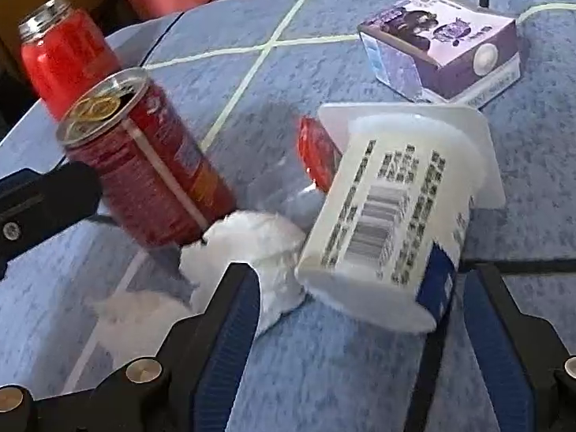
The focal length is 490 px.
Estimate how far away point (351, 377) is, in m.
0.15
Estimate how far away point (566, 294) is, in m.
0.15
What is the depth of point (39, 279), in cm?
23.8
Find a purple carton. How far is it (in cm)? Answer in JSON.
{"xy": [433, 46], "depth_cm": 22.0}
